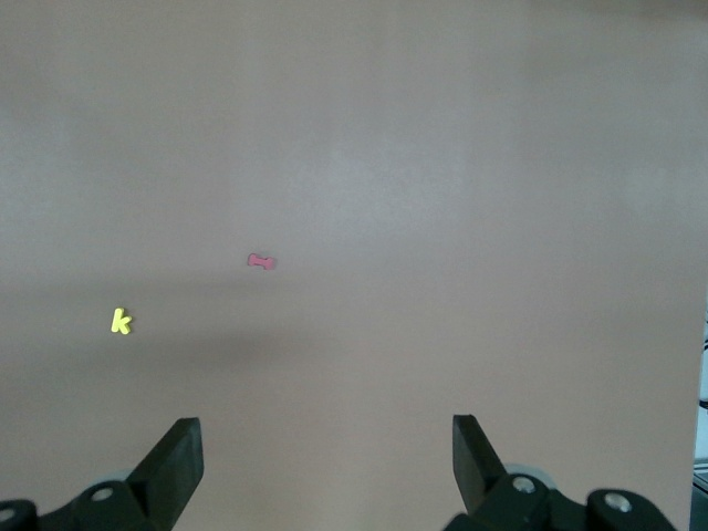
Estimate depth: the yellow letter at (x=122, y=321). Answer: 0.588 m
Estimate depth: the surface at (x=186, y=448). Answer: 0.135 m
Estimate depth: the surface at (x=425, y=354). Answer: 0.648 m
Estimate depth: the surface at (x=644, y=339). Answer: 0.690 m
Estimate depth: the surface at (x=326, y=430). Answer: 0.641 m
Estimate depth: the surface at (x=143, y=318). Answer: 0.594 m
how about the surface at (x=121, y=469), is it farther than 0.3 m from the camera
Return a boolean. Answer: true
